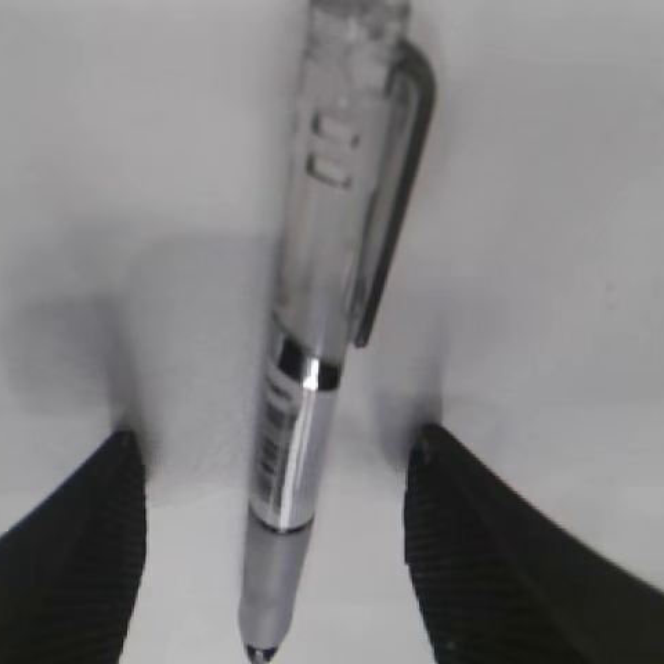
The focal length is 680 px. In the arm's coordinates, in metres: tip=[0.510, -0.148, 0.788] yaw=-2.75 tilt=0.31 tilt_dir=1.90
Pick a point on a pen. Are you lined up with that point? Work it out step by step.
Pen: pixel (364, 104)
Where the gripper would land: (270, 448)
Gap right in the picture ~ 0.009 m
Gap up in the picture ~ 0.067 m
Picture right, in the arm's axes = (cos(yaw), sin(yaw)) = (cos(-2.75), sin(-2.75)) = (-0.924, -0.382)
Picture up, in the arm's axes = (-sin(yaw), cos(yaw)) = (0.382, -0.924)
Move = gap right * picture right + gap up * picture up = 0.009 * (-0.924, -0.382) + 0.067 * (0.382, -0.924) = (0.017, -0.065) m
New position = tip + move = (0.510, -0.148) + (0.017, -0.065) = (0.527, -0.213) m
Length of the move = sqrt(0.017**2 + (-0.065)**2) = 0.067 m
Lined up (within 0.02 m)? 0.067 >= 0.02, so no
